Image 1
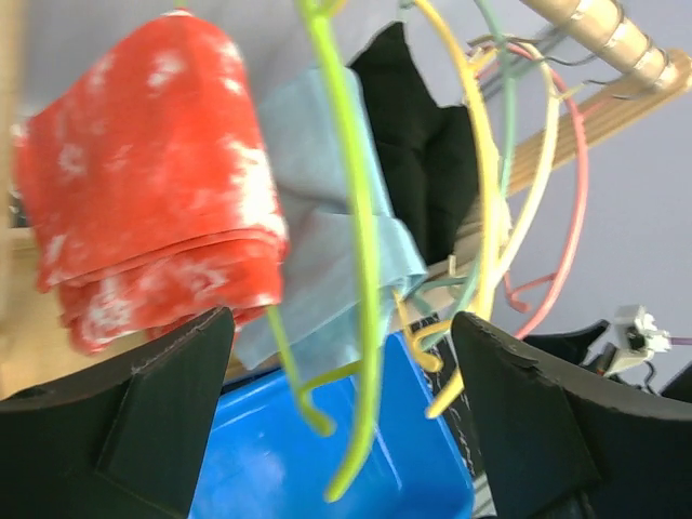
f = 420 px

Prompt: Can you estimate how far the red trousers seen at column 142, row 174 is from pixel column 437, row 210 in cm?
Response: About 26.9 centimeters, straight-line.

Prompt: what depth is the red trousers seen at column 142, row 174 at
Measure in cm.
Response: Roughly 27.3 centimeters.

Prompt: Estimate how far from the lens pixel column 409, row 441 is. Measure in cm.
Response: 68.8 centimeters.

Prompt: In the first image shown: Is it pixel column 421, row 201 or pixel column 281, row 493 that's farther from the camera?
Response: I'd go with pixel column 281, row 493.

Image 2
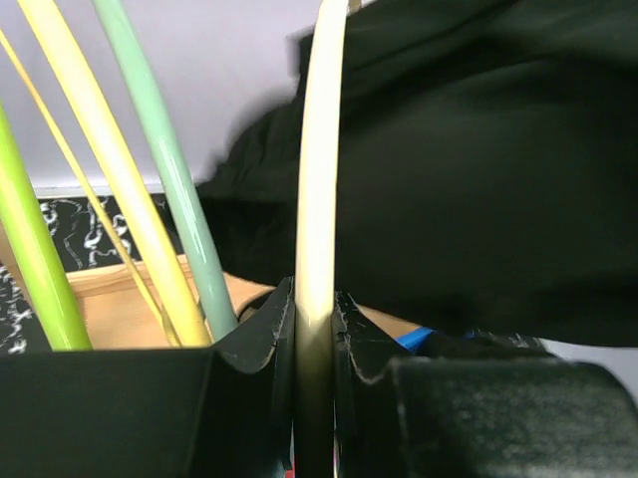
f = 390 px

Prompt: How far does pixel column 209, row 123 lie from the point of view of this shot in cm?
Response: 66.2 centimeters, roughly.

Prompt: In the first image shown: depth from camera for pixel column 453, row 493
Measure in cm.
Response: 63.9 centimeters or so.

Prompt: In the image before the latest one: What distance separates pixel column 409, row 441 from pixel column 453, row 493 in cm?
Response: Roughly 9.8 centimeters.

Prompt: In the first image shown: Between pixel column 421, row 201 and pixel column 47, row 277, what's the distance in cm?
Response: Around 31.7 centimeters.

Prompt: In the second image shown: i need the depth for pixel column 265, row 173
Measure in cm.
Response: 21.9 centimeters from the camera.

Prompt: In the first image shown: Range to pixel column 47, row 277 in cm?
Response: The depth is 32.7 centimeters.

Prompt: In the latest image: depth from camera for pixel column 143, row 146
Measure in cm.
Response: About 64.9 centimeters from the camera.

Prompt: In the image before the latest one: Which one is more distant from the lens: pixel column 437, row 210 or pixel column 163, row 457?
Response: Pixel column 437, row 210 is further.

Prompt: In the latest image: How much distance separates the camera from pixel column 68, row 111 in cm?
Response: Approximately 56.4 centimeters.

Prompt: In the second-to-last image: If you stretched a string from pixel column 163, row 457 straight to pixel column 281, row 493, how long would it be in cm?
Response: Best guess: 56.8 centimeters.

